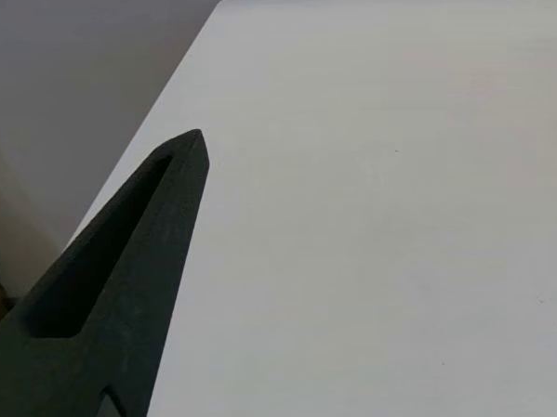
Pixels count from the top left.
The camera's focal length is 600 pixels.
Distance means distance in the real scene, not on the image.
how far point (232, 53) from point (276, 43) -> 4.6 centimetres
Do you think point (334, 339) or point (181, 112) is closer to the camera? -> point (334, 339)
does the camera sit more than 290 centimetres from point (14, 271) -> no
In terms of distance to the camera, which is greater: point (232, 53) or point (409, 364)? -> point (232, 53)
